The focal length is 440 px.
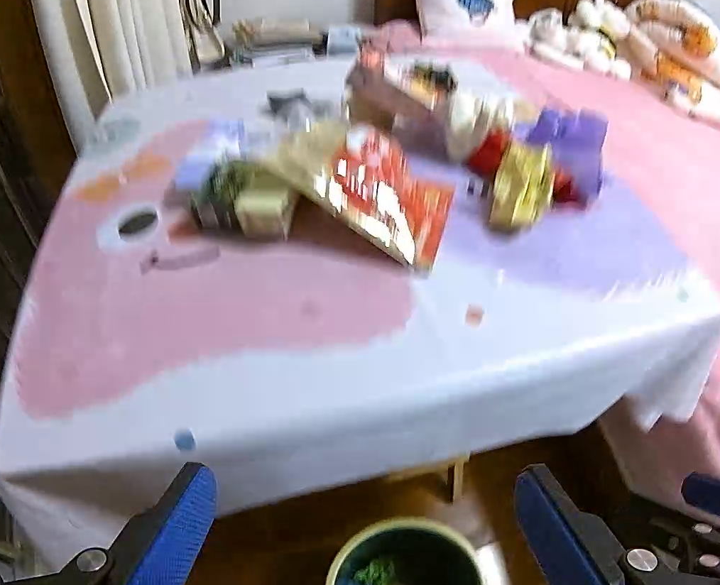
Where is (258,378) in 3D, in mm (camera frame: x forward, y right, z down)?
(267, -64, 53)

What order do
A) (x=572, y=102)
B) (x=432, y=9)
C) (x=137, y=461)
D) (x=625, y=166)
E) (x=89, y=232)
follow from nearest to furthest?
(x=137, y=461), (x=89, y=232), (x=625, y=166), (x=572, y=102), (x=432, y=9)

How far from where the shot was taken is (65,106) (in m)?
0.663

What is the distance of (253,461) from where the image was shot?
27.5cm

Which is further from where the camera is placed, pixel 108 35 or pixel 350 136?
pixel 108 35

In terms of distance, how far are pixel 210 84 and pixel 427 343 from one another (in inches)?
23.80

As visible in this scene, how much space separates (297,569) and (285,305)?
2.254 feet

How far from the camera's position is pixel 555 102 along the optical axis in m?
1.025

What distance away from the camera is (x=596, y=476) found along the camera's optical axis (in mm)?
712

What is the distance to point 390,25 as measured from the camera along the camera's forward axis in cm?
138.0

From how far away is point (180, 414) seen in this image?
24.7 centimetres

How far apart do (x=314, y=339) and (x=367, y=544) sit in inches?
18.71

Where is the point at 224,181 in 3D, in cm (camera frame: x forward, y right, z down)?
(35.2, -11.4, -9.7)

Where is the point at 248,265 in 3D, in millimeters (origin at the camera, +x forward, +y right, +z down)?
(335, -86, -22)

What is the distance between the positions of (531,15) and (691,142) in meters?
0.850

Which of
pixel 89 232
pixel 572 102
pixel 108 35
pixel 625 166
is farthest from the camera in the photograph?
pixel 572 102

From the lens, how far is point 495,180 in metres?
0.396

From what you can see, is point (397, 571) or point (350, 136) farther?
point (397, 571)

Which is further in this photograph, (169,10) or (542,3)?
(542,3)

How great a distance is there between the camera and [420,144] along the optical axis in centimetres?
48.0

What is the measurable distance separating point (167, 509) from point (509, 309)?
10.99 inches

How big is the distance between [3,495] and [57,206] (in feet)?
1.063

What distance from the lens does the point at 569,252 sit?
36.3cm
